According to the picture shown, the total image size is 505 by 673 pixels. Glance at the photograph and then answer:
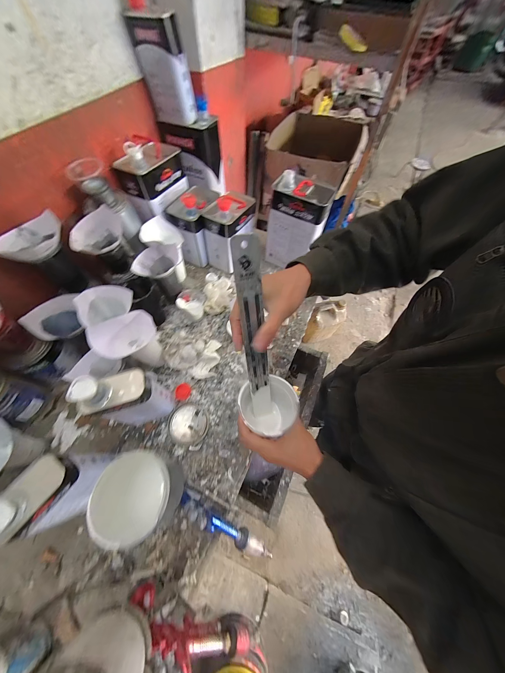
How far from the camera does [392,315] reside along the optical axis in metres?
1.71

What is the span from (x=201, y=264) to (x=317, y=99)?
1.47 meters

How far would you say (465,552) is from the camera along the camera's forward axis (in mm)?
184

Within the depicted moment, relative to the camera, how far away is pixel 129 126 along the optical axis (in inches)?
22.37

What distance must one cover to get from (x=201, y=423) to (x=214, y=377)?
120mm

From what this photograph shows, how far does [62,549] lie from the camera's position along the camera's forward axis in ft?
1.39

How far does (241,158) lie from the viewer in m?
0.94

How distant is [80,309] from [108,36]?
1.945 ft

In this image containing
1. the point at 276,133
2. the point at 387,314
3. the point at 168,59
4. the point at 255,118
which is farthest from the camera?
the point at 387,314

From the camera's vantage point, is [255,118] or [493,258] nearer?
[493,258]

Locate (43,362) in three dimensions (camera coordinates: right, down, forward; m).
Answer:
(-0.478, 0.060, 0.489)

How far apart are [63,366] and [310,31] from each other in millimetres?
1187

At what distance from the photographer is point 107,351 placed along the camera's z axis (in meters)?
0.45

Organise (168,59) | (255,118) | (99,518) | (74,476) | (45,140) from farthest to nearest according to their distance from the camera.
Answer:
1. (255,118)
2. (168,59)
3. (45,140)
4. (74,476)
5. (99,518)

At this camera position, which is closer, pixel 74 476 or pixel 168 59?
pixel 74 476

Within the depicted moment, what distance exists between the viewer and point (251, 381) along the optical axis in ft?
1.04

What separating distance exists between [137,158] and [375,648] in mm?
2008

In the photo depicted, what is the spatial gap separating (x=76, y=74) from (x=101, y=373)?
638mm

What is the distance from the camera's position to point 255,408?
36.5 centimetres

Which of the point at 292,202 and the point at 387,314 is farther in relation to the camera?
the point at 387,314

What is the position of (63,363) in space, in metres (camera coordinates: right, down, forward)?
(-0.476, 0.068, 0.537)

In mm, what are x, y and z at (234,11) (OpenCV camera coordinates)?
(-49, -896, 587)

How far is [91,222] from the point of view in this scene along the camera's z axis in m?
0.51
